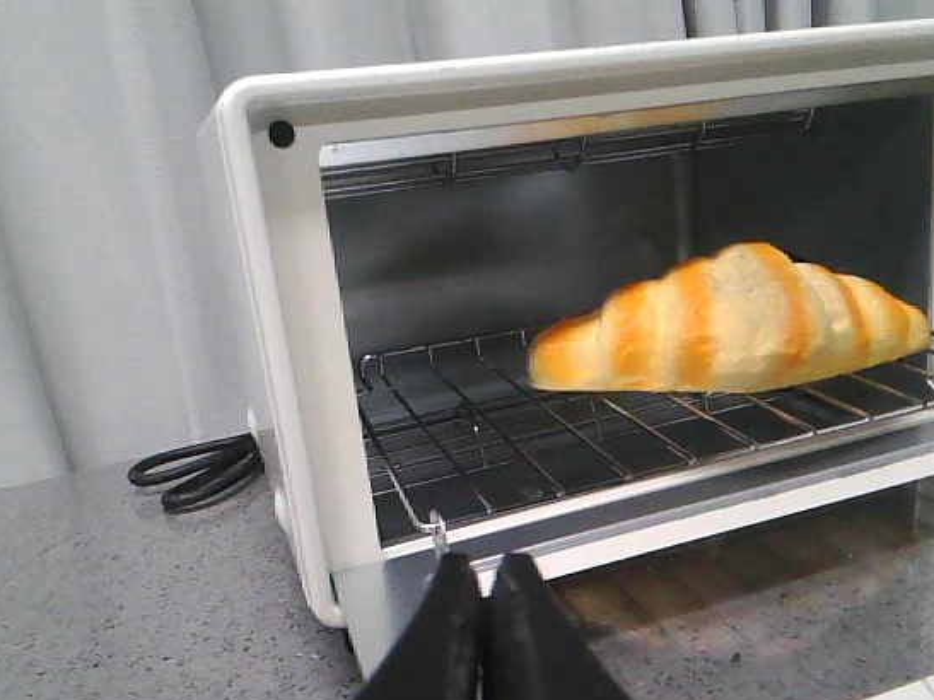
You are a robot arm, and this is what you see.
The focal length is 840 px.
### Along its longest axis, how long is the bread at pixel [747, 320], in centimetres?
13.9 cm.

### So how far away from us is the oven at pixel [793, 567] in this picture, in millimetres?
335 mm.

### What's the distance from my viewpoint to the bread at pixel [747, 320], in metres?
0.306 m.

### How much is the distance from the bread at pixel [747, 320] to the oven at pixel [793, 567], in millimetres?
104 mm.

